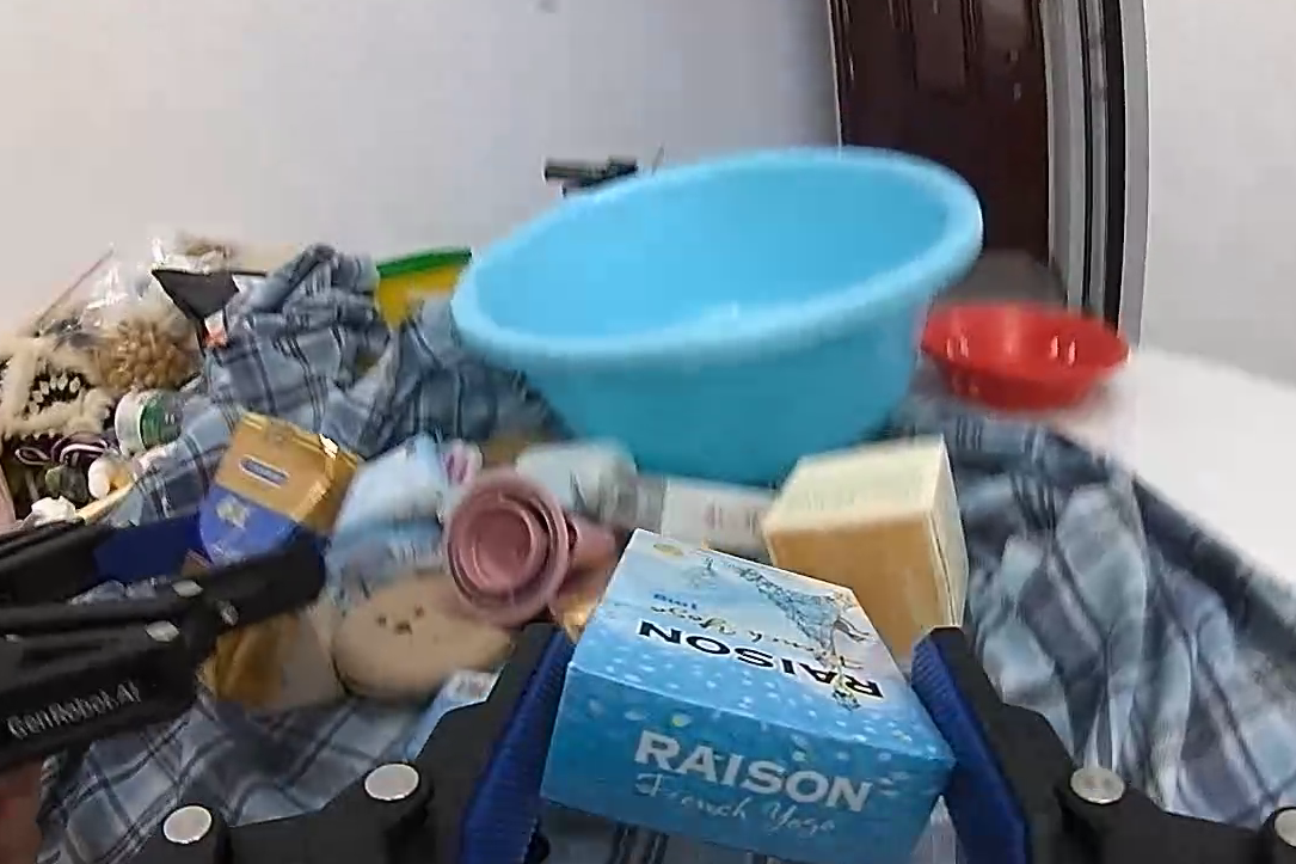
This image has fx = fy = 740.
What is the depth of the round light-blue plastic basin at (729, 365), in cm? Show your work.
Actual span ≈ 20.4 cm
Edges: (491, 360), (938, 292)
Apparent span = √((938 − 491)² + (360 − 292)²) = 452 px
Distance = focal length × actual span ÷ apparent span = 740 × 20.4 ÷ 452 = 33.4 cm
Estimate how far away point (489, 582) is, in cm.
26.9
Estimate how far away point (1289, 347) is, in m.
1.34
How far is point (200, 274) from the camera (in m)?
0.60
